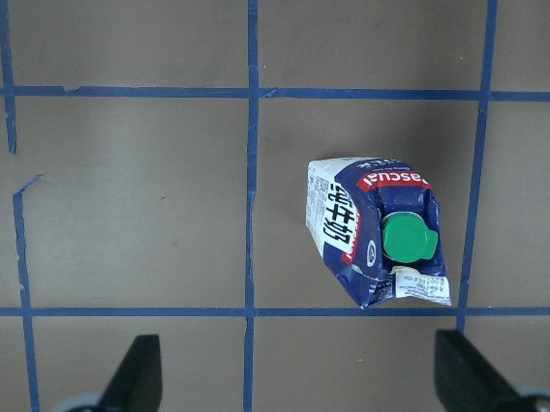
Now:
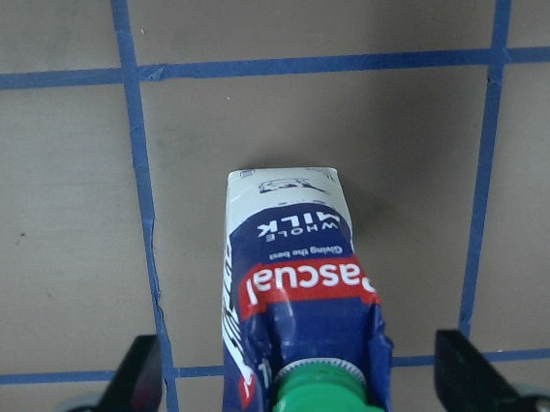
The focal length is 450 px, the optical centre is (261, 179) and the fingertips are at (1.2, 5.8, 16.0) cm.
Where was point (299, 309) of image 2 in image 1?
[392, 189]
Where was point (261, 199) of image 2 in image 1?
[349, 161]
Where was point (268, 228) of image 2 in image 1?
[364, 165]
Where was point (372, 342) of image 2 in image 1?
[428, 205]
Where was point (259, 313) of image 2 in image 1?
[372, 190]
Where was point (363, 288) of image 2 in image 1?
[423, 182]
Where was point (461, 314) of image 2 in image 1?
[462, 276]
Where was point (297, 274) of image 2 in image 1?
[389, 175]
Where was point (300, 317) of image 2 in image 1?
[393, 192]
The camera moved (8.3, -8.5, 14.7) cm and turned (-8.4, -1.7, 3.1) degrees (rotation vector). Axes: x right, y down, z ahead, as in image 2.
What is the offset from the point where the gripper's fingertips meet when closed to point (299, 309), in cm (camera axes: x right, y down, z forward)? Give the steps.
Same point in image 1: (392, 189)
Lens distortion: small
With the camera's turn undone = (392, 189) rotated by (8.4, 1.7, -3.1) degrees = (406, 115)
Disparity in y = 115 − 309 = -194 px
Pixels from centre = 115 − 179 = -64 px
Depth = (focal length × move down − pixels from centre × move ahead) ÷ disparity = (450 × (-8.5) − (-64) × 14.7) ÷ (-194) = (-3825 − (-940.8)) ÷ (-194) = -2884.2 ÷ (-194) = 14.9 cm
Right of the camera = (x − centre x) × depth ÷ focal length = (299 − 261) × 14.9 ÷ 450 = 1.3 cm
Down from the camera = (y − centre y) × depth ÷ focal length = (309 − 179) × 14.9 ÷ 450 = 4.3 cm
Offset = (right, down, depth) − fingertips = (1.3, 4.3, 14.9) − (1.2, 5.8, 16.0) = (0.1, -1.5, -1.1) cm
Is that point where the fingertips would close? maybe
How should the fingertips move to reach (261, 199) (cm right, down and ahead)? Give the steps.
Same point in image 1: (349, 161)
Lens distortion: small
With the camera's turn undone = (349, 161) rotated by (8.4, 1.7, -3.1) degrees = (362, 88)
Disparity in y = 88 − 199 = -111 px
Pixels from centre = 88 − 179 = -91 px
Depth = (focal length × move down − pixels from centre × move ahead) ÷ disparity = (450 × (-8.5) − (-91) × 14.7) ÷ (-111) = (-3825 − (-1337.7)) ÷ (-111) = -2487.3 ÷ (-111) = 22.4 cm
Right of the camera = (x − centre x) × depth ÷ focal length = (261 − 261) × 22.4 ÷ 450 = 0.0 cm
Down from the camera = (y − centre y) × depth ÷ focal length = (199 − 179) × 22.4 ÷ 450 = 1.0 cm
Offset = (right, down, depth) − fingertips = (0.0, 1.0, 22.4) − (1.2, 5.8, 16.0) = (-1.2, -4.8, 6.4) cm
Is that point where the fingertips would close? no
